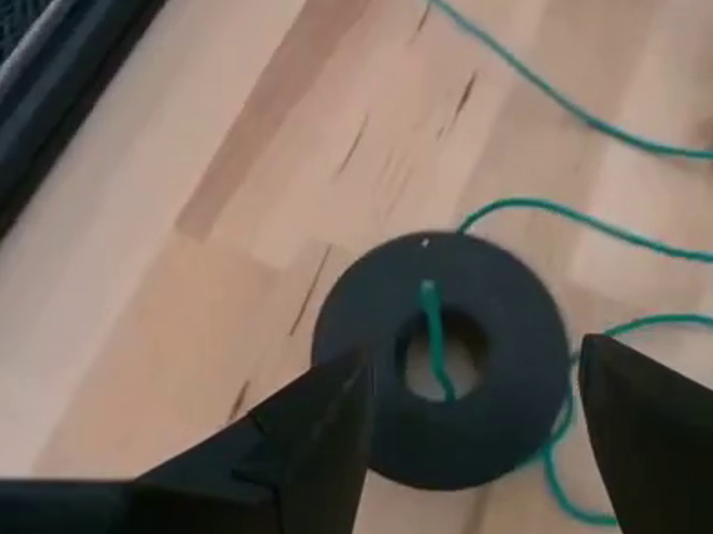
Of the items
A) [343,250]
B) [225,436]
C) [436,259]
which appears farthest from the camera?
[343,250]

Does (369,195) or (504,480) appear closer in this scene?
(504,480)

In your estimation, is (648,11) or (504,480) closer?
(504,480)

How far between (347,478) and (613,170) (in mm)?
160

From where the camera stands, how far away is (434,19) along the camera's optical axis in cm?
22.8

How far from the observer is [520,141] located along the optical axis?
20.7 cm

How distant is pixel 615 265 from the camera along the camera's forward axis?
0.189m

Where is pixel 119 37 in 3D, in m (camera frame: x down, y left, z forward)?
(-0.087, 0.089, 0.234)

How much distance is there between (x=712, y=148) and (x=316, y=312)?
0.152 metres

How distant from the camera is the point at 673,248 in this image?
0.188 m

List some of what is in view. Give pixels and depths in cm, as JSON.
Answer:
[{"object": "round black spool", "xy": [440, 361], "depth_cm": 15.6}]

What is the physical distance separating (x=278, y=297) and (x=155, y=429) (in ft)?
0.179

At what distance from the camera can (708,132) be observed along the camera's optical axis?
0.654 feet

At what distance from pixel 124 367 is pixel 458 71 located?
0.509ft

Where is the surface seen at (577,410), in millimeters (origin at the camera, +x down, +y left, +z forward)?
(45, -69, 176)

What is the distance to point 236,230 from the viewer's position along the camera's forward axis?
8.25 inches

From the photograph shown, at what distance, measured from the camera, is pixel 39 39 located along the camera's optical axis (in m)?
0.222

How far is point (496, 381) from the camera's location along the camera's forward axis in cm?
14.7
